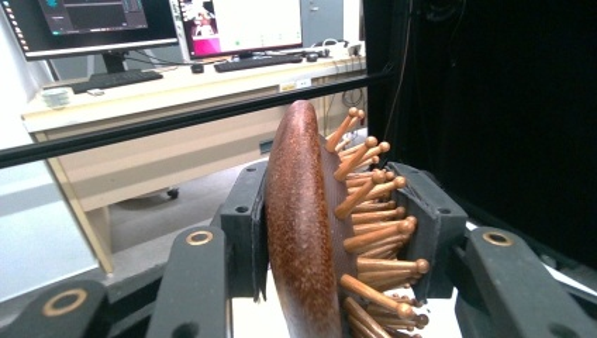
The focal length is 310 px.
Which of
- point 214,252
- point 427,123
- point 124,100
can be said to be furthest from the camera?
point 427,123

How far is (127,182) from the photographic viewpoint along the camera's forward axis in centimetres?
125.3

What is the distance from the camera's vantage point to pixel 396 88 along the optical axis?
1.313 m

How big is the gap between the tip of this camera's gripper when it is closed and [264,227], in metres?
0.037

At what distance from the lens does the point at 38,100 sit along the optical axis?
1.112 meters

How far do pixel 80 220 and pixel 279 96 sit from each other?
93.0cm

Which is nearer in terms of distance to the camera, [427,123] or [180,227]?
[427,123]

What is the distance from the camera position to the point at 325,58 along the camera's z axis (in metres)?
1.553

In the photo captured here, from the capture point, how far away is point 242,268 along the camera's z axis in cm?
7.8

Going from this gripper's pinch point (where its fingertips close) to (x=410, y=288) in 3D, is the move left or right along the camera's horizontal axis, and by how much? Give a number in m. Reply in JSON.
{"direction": "right", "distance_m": 0.021}

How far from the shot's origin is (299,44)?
5.597 ft

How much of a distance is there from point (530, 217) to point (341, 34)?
12.886ft

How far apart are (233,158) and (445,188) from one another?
3.502ft

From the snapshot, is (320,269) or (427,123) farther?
(427,123)

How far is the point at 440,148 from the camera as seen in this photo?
58.99 inches

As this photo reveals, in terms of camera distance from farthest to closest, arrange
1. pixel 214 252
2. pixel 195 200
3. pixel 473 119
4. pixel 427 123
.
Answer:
pixel 195 200, pixel 427 123, pixel 473 119, pixel 214 252

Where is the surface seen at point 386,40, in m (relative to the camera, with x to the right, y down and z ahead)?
(0.361, -0.534, 1.262)

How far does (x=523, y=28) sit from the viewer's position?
1038 millimetres

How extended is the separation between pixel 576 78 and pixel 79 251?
1.892m

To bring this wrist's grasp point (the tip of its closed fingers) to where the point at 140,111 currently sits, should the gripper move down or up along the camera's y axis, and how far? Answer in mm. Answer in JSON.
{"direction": "up", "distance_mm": 214}

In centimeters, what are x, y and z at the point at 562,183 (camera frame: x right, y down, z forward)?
(93.2, 5.3, 107.3)

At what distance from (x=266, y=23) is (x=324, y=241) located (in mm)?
1710

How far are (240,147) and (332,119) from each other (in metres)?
0.531

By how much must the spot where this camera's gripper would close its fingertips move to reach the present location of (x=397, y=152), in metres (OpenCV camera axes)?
(0.457, -0.084, 1.337)

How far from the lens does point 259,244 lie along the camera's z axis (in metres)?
0.079

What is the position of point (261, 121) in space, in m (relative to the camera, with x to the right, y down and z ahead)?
(-0.181, -0.224, 1.451)

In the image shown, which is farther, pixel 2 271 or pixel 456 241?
pixel 2 271
